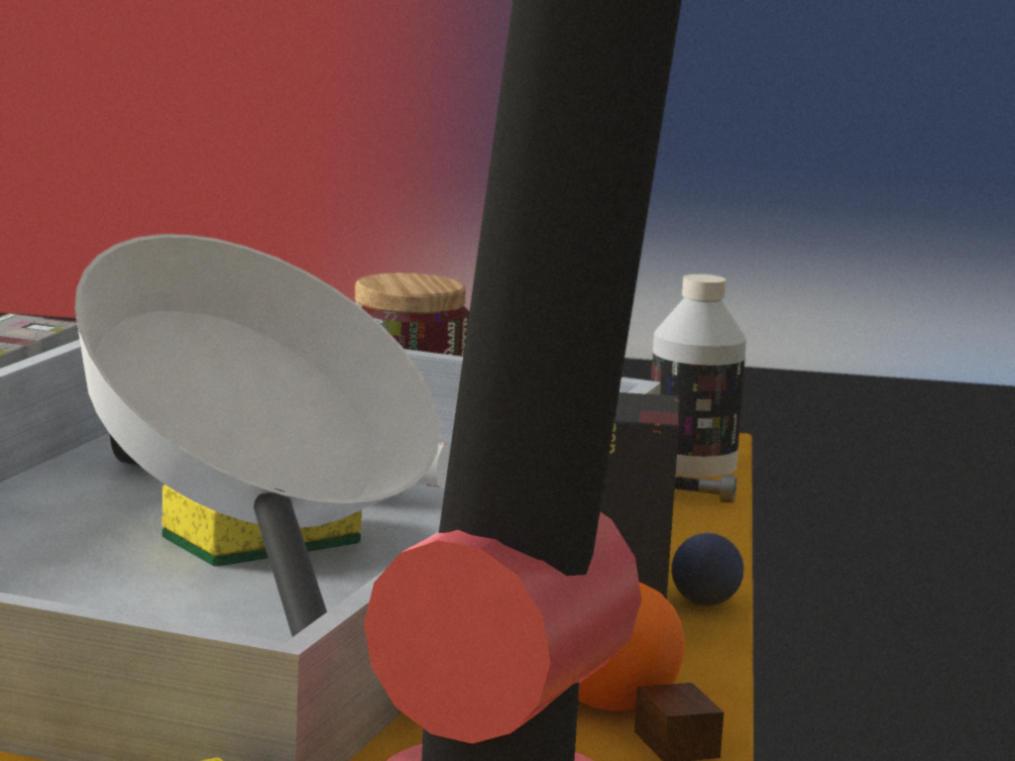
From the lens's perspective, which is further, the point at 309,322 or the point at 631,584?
the point at 309,322

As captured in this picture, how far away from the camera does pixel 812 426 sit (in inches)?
208.58

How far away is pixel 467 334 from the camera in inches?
37.12

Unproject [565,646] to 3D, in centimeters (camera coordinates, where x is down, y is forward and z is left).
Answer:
(10.9, 93.3, -2.4)

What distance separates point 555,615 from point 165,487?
53.3cm

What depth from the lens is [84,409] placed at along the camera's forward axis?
1611 millimetres

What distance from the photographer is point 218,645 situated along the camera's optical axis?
1.039 m

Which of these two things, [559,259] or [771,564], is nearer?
[559,259]

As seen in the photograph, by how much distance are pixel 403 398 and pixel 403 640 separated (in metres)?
0.515

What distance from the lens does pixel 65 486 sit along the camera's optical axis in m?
1.514

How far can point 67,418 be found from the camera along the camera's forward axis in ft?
5.216

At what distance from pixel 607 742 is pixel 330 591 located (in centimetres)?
25.4

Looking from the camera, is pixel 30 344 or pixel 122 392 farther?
pixel 30 344

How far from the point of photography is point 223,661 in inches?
40.92

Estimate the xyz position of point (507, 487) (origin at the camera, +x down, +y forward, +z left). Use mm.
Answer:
(43, 931, 0)

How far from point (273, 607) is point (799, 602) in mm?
2842

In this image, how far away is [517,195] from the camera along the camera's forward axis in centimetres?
90.4
